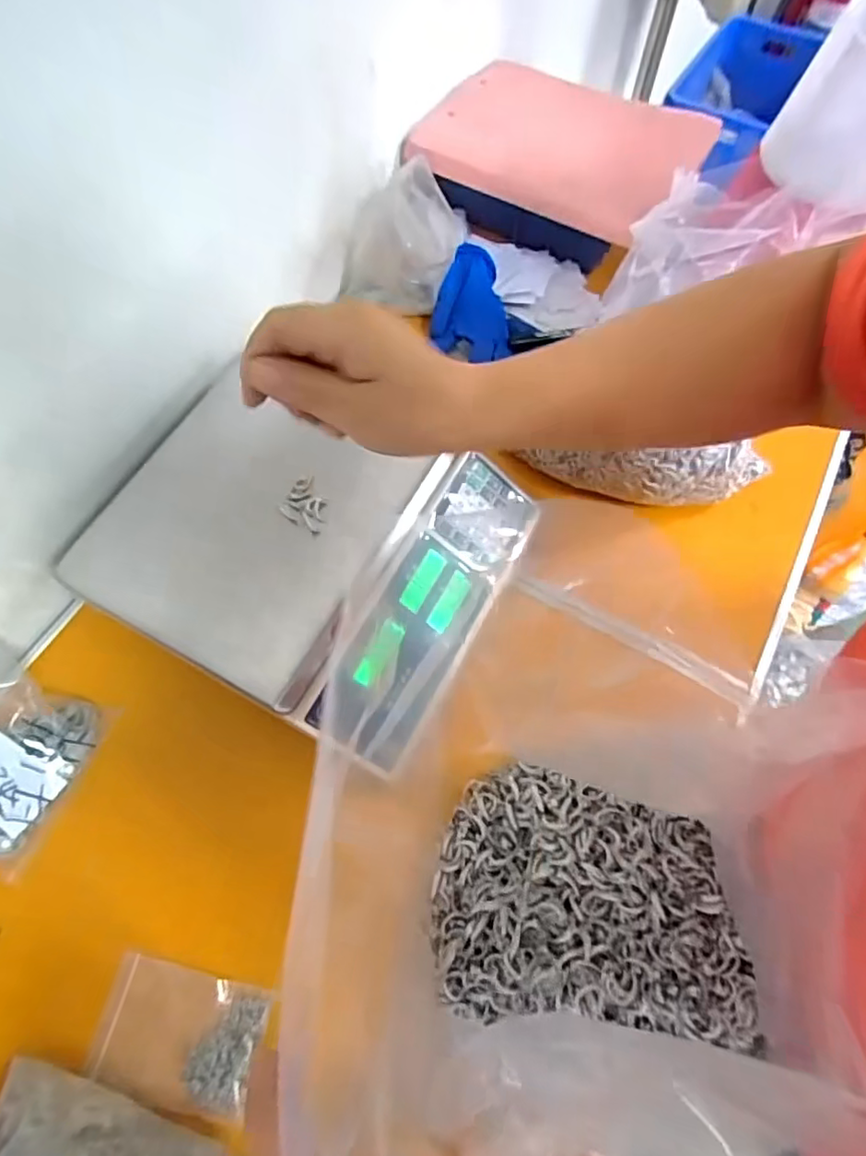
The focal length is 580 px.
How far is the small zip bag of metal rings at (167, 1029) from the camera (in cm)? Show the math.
Edge pixels: (100, 1020), (251, 1064)
True span: about 11.4 cm
Span in the image = sqrt((251 - 100)^2 + (1064 - 1020)^2) = 157 px
Distance from the camera = focal length * true span / span in the image = 580 * 11.4 / 157 = 42.1 cm
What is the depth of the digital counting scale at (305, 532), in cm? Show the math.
Edge pixels: (477, 458), (259, 704)
True span: about 28.5 cm
Span in the image = sqrt((477 - 259)^2 + (704 - 458)^2) = 329 px
Distance from the camera = focal length * true span / span in the image = 580 * 28.5 / 329 = 50.2 cm
